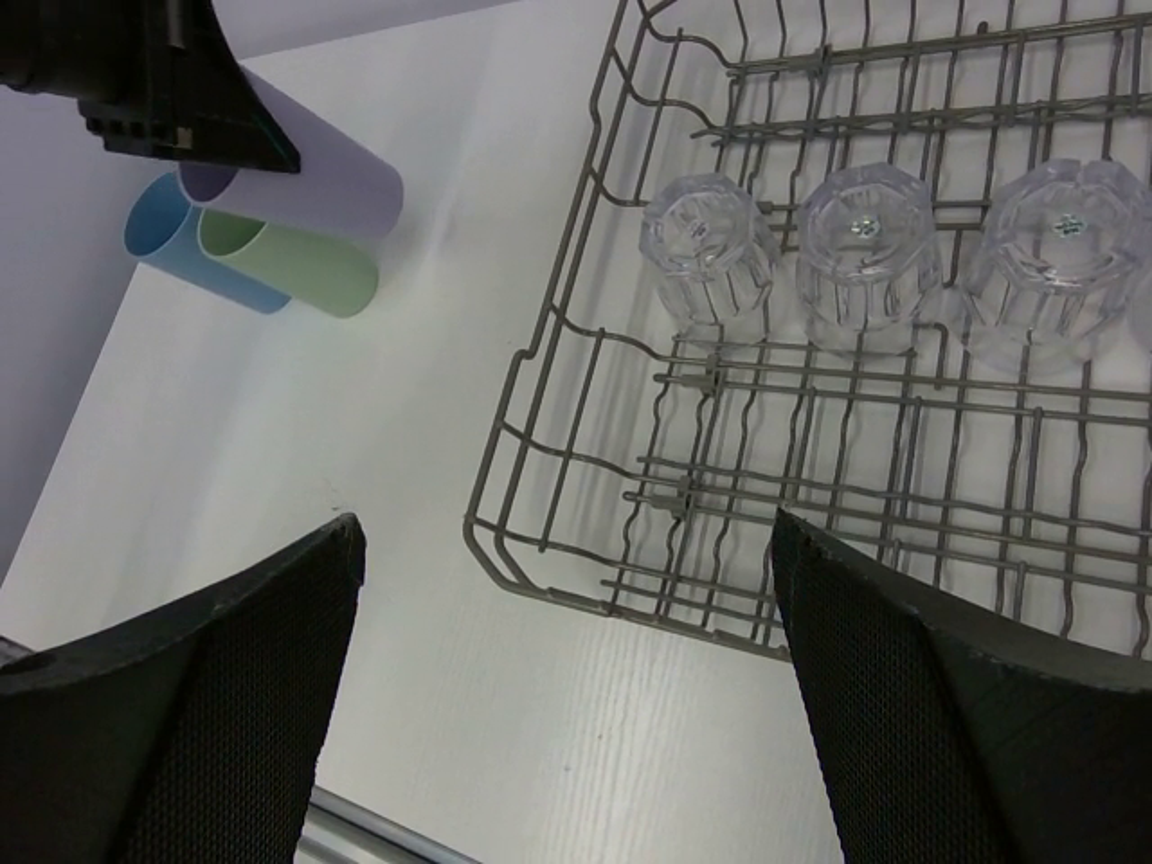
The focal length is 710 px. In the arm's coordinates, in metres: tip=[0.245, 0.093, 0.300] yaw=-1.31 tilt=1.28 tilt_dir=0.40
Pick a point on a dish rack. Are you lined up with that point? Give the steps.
Dish rack: pixel (645, 454)
Where the gripper would land if lowered straight down: (782, 643)
Gap right in the image ≈ -0.075 m
Gap up in the image ≈ 0.123 m
Image right, in the arm's axes = (cos(yaw), sin(yaw)) = (cos(-1.31), sin(-1.31)) = (0.258, -0.966)
Image up, in the arm's axes = (-sin(yaw), cos(yaw)) = (0.966, 0.258)
Move = gap right · image right + gap up · image up = -0.075 · (0.258, -0.966) + 0.123 · (0.966, 0.258) = (0.099, 0.104) m
Goal = tip + move = (0.245, 0.093) + (0.099, 0.104) = (0.344, 0.197) m
Distance to move = √(0.099² + 0.104²) = 0.144 m
Lined up (within 0.02 m)? 0.144 ≥ 0.02, so no
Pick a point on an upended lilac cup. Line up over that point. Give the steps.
Upended lilac cup: pixel (346, 193)
Where the gripper would land if lowered straight down: (782, 643)
Gap right in the image ≈ -0.227 m
Gap up in the image ≈ 0.285 m
Image right, in the arm's axes = (cos(yaw), sin(yaw)) = (cos(-1.31), sin(-1.31)) = (0.258, -0.966)
Image up, in the arm's axes = (-sin(yaw), cos(yaw)) = (0.966, 0.258)
Move = gap right · image right + gap up · image up = -0.227 · (0.258, -0.966) + 0.285 · (0.966, 0.258) = (0.217, 0.293) m
Goal = tip + move = (0.245, 0.093) + (0.217, 0.293) = (0.462, 0.386) m
Distance to move = √(0.217² + 0.293²) = 0.365 m
Lined up already (within 0.02 m)? 0.365 ≥ 0.02, so no
